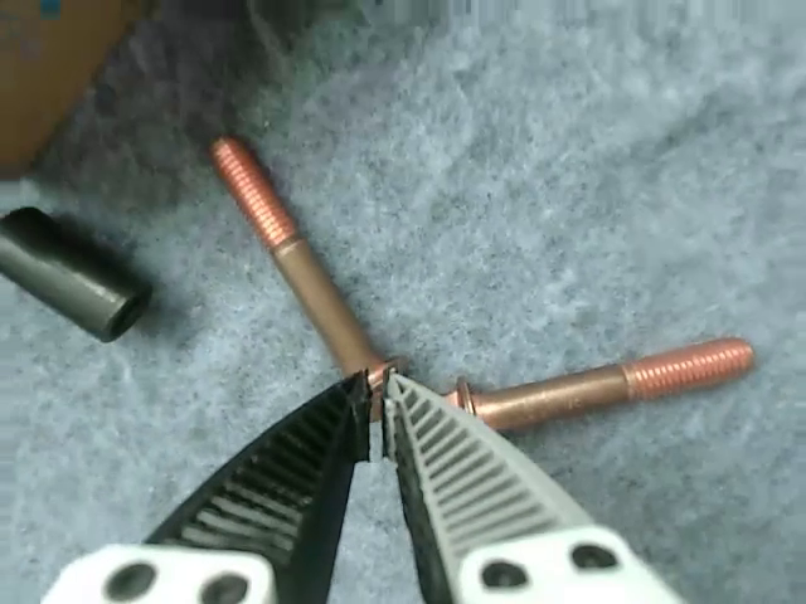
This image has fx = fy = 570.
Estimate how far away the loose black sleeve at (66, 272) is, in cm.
13.3
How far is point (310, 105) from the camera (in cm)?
13.2
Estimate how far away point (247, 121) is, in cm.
13.4
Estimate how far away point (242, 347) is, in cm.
14.9
